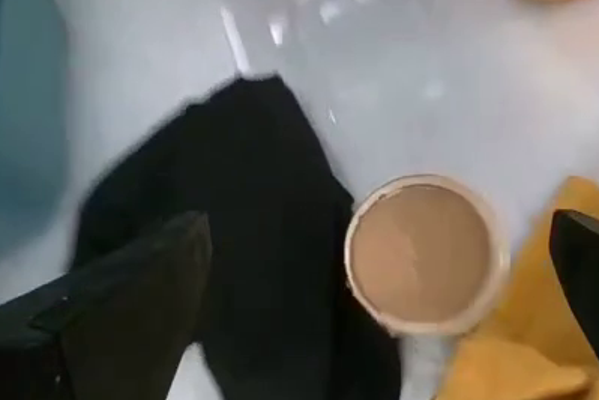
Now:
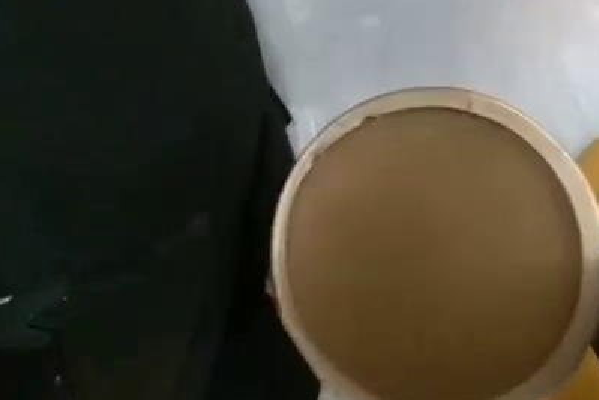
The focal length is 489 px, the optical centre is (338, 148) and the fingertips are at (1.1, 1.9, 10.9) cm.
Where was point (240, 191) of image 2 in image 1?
[327, 255]
